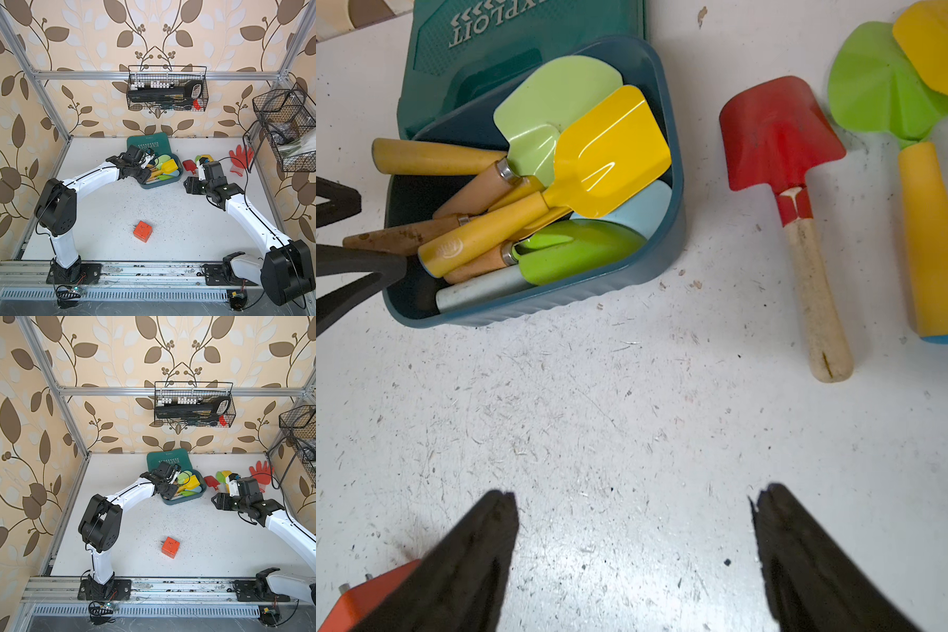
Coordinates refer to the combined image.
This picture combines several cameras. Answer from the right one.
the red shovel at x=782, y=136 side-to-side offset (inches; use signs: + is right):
+3.8
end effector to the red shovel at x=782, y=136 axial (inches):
7.4
